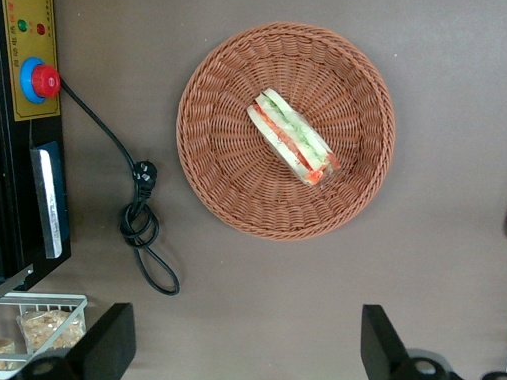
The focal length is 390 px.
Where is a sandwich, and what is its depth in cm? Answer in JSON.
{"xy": [293, 138], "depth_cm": 47.8}
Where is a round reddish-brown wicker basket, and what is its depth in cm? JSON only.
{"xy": [227, 171], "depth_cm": 57.7}
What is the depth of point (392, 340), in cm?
11.9
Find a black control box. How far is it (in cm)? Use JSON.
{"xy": [16, 91], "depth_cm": 46.1}
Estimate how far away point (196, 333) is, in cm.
66.8
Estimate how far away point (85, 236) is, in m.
0.626
